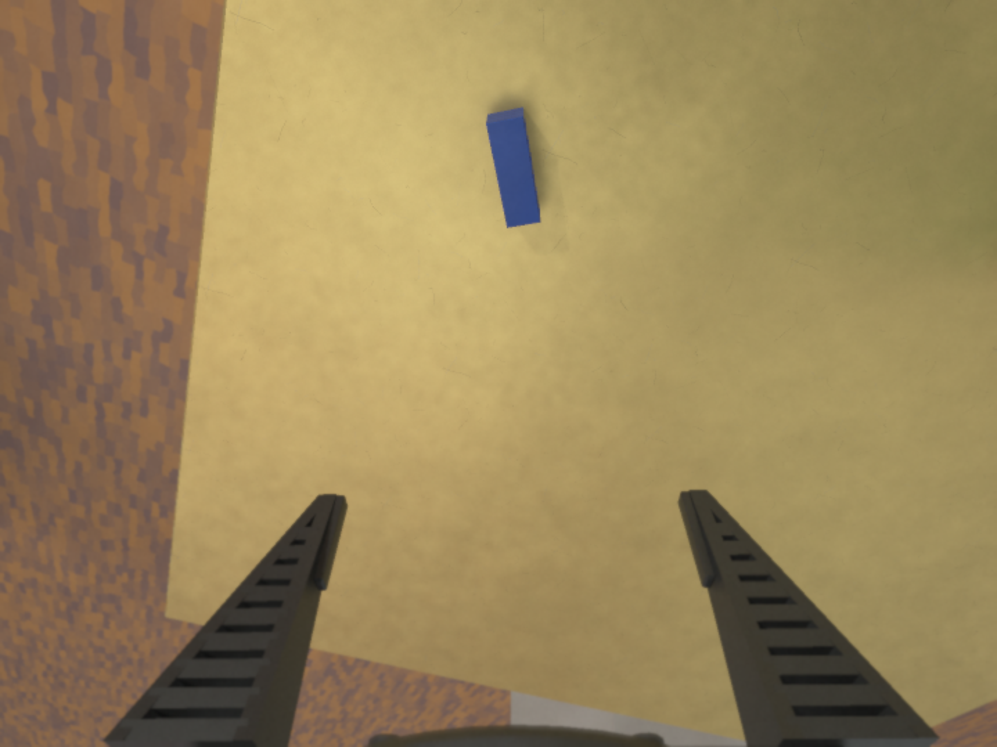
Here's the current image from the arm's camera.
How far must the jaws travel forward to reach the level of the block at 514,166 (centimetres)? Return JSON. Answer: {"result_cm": 23}
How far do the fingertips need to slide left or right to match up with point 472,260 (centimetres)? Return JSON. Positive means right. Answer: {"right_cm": -2}
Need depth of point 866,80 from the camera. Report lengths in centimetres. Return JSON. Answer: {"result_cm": 30}
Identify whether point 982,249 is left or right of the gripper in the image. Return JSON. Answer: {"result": "right"}
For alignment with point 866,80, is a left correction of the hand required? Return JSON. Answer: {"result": false}
